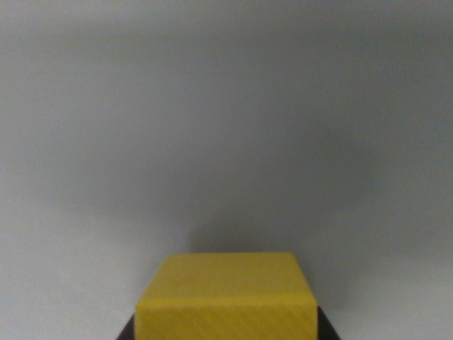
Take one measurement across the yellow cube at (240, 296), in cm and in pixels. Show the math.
Real size ≈ 4.2 cm
Edge pixels: (141, 296), (313, 296)
Size in the image = 313 - 141 = 172 px
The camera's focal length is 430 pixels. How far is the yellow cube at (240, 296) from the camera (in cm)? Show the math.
Depth = focal length · real size / size in the image = 430 · 4.2 / 172 = 10.5 cm
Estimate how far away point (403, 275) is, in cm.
15.2
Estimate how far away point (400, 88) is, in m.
0.145
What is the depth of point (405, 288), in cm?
15.3
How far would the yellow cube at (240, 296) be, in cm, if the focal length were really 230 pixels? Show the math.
Depth = focal length · real size / size in the image = 230 · 4.2 / 172 = 5.6 cm
